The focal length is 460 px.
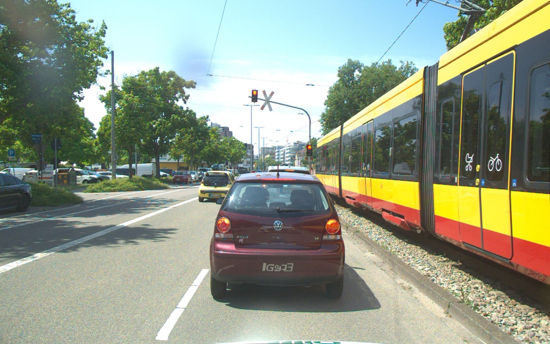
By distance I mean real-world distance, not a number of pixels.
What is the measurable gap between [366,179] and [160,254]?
24.3 feet

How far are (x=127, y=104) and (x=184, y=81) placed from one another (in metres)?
13.3

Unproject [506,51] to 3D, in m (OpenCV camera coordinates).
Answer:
(2.79, -1.37, 5.69)

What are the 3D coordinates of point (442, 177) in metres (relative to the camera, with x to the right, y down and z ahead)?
(2.72, 0.13, 7.72)

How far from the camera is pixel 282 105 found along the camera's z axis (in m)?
30.0

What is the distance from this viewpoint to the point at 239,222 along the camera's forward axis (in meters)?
5.18

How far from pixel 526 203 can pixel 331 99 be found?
67.7m

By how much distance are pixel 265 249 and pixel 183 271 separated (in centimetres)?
237

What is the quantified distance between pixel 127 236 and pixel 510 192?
26.2 ft

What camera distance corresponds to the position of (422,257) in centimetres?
846

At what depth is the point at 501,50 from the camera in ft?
19.0

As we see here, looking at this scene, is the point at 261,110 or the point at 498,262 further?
the point at 261,110

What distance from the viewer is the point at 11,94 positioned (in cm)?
2046

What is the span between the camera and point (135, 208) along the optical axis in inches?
726

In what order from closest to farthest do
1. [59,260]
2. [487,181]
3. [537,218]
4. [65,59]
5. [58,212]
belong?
[537,218] → [487,181] → [59,260] → [58,212] → [65,59]

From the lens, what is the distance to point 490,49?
19.9 feet

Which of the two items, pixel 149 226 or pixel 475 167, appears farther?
pixel 149 226

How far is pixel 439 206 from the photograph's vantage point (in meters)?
7.80

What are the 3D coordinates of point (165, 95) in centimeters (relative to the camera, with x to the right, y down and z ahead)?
(-1237, -760, 5027)

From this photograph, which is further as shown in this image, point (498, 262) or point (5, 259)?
point (5, 259)

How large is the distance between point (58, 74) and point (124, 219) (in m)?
10.5

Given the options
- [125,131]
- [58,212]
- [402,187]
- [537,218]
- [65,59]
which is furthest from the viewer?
[125,131]

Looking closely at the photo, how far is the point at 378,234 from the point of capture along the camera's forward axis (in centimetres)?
1150
